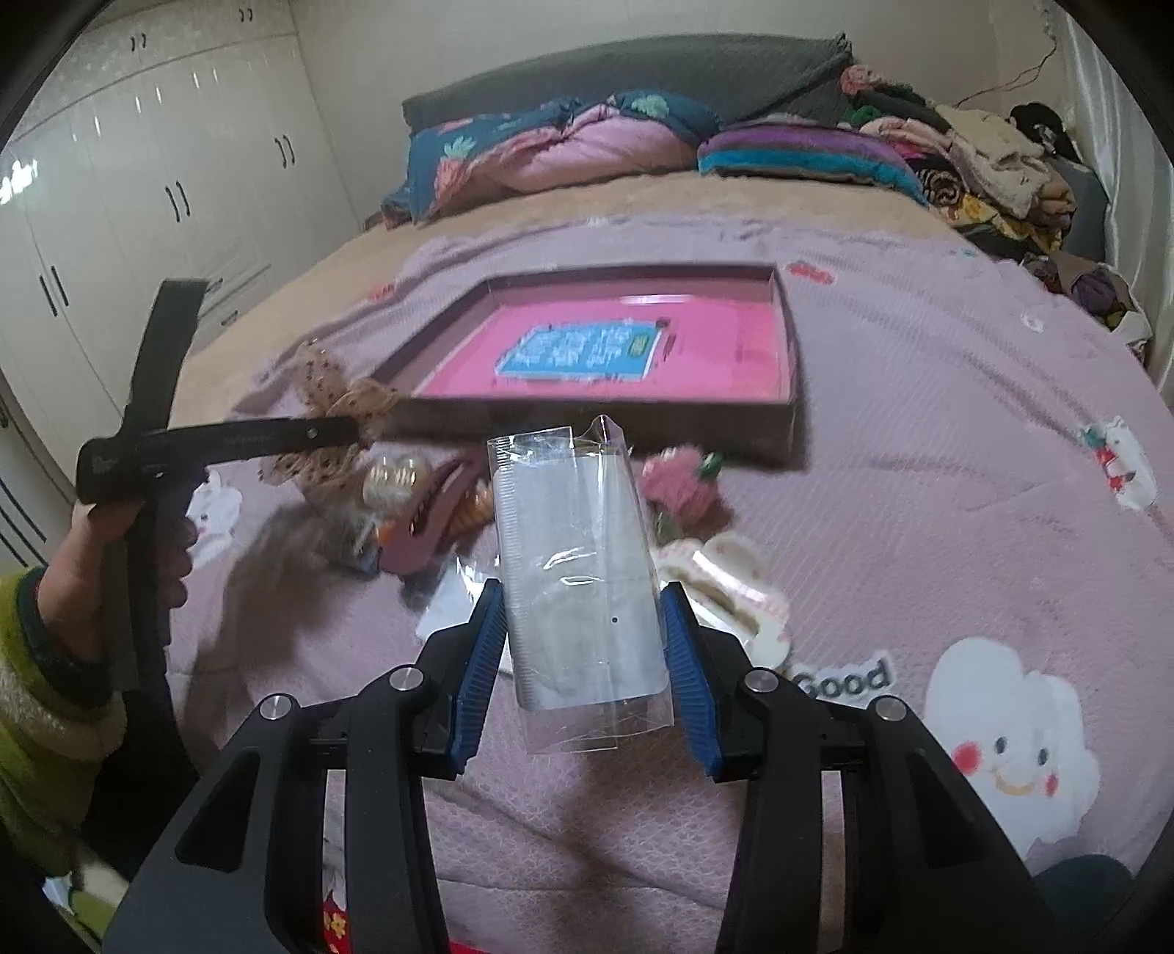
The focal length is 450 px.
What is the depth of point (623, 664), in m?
0.105
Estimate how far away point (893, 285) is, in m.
0.357
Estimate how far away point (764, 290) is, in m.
0.366
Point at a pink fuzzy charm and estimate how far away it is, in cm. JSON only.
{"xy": [674, 481], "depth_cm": 19.7}
